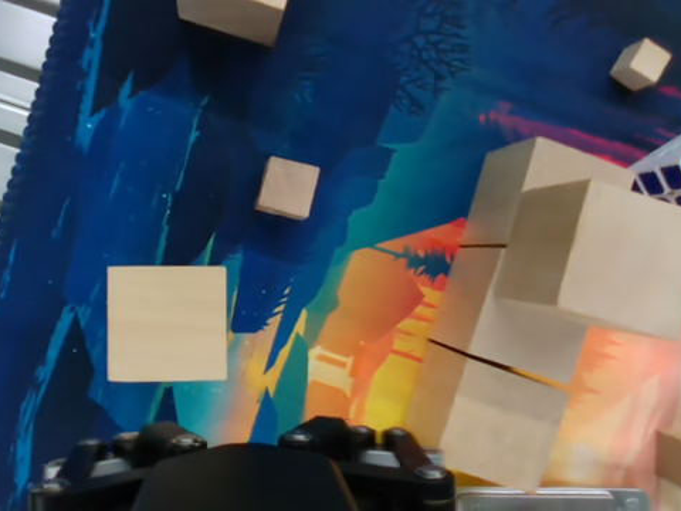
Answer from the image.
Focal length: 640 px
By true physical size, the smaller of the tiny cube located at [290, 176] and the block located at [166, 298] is the tiny cube.
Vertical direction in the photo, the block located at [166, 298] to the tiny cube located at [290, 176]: up.
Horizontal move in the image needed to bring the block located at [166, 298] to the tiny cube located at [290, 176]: right.
